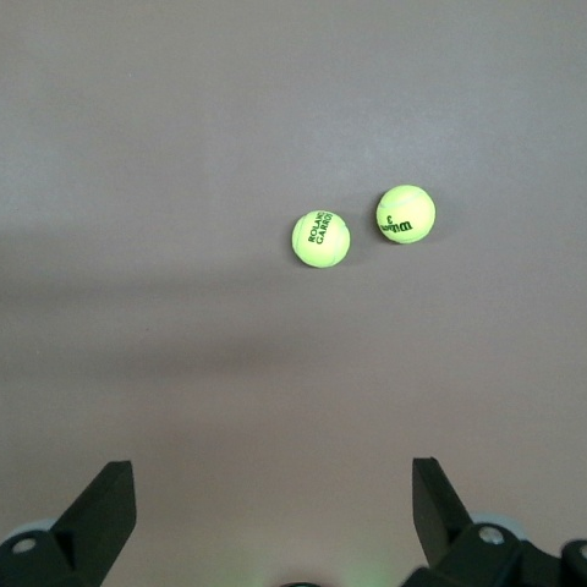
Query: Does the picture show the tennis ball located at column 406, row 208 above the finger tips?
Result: yes
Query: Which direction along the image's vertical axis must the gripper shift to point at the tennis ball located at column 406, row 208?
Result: up
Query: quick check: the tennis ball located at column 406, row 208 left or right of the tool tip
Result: right
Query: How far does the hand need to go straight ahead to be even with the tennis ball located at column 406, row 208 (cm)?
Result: 38.5
